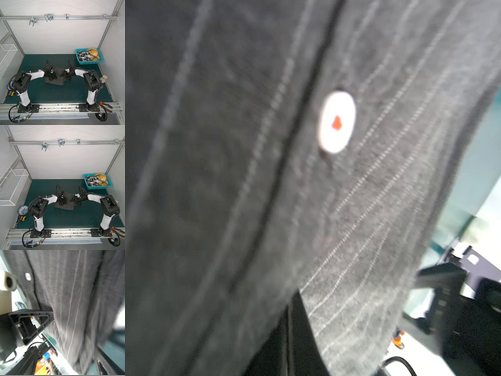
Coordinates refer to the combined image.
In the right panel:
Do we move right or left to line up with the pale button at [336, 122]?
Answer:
right
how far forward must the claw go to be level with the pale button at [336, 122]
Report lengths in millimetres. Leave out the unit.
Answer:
6
